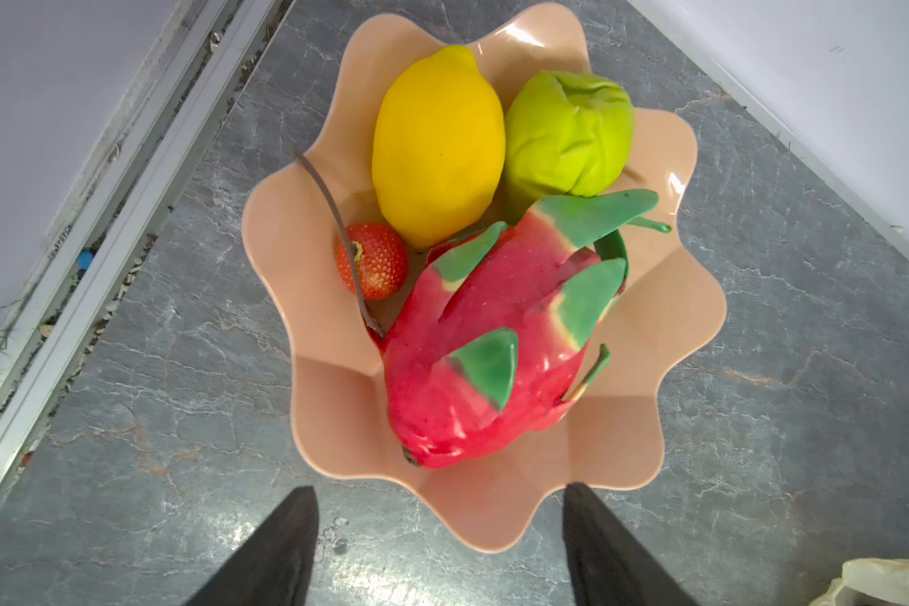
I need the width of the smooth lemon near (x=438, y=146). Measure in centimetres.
6.6 cm
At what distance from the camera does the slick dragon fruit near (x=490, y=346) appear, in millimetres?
125 mm
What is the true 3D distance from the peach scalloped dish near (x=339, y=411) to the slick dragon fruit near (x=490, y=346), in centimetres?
8.7 cm
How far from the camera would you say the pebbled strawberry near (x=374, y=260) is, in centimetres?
16.7 cm
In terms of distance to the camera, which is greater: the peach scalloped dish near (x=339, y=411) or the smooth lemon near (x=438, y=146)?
The peach scalloped dish
